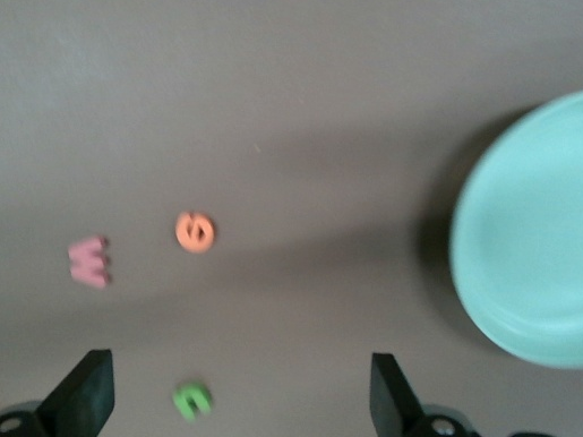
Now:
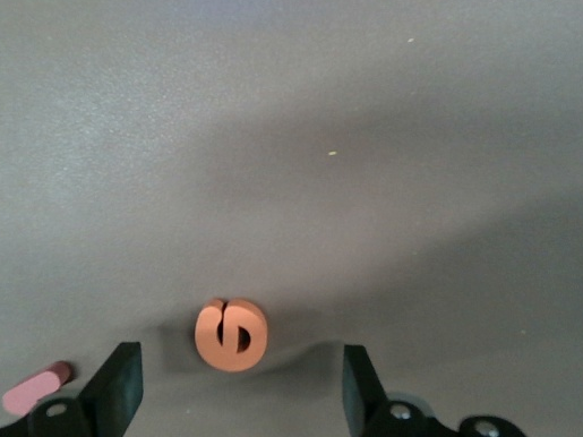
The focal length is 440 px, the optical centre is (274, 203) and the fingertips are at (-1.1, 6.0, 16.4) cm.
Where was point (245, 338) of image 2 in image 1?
[202, 235]
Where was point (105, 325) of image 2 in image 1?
[127, 219]
